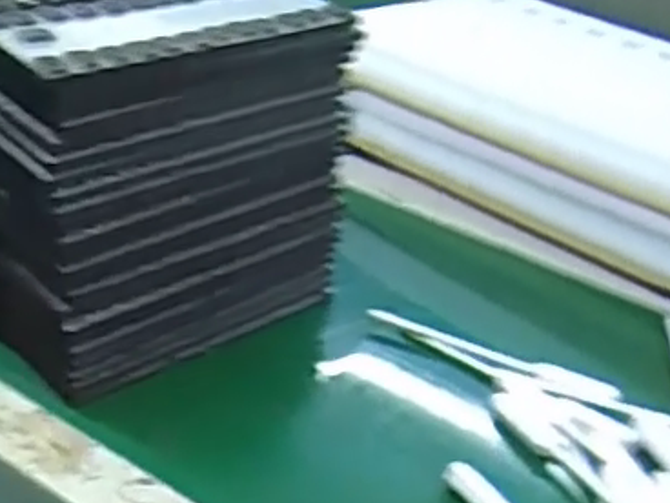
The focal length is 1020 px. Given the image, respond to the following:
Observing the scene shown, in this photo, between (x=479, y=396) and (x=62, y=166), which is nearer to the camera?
(x=62, y=166)

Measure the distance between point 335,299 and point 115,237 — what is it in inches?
7.75

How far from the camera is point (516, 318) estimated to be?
754mm

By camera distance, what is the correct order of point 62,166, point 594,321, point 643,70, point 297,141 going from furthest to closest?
point 643,70, point 594,321, point 297,141, point 62,166

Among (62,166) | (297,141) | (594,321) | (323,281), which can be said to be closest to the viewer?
(62,166)

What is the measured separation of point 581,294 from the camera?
29.07 inches

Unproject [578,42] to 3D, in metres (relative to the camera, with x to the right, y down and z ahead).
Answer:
(0.213, -0.186, 0.933)

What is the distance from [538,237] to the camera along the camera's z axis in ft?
2.53

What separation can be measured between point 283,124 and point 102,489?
219 mm

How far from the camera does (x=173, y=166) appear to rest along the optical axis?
1.717ft

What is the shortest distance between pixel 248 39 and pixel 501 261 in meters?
0.30

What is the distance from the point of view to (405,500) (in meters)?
0.53

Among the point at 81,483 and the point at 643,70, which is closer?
the point at 81,483

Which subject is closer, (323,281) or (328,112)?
(328,112)

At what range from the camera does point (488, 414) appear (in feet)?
1.92

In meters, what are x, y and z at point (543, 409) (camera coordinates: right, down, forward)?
(0.112, 0.085, 0.595)

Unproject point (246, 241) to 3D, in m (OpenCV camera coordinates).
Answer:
(-0.051, -0.006, 0.586)

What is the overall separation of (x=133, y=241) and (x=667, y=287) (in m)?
0.39

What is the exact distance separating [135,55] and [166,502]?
21.3 cm

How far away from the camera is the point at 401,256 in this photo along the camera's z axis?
0.77m

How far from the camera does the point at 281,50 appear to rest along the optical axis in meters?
0.54

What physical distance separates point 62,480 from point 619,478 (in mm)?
283

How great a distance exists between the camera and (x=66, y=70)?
17.75 inches
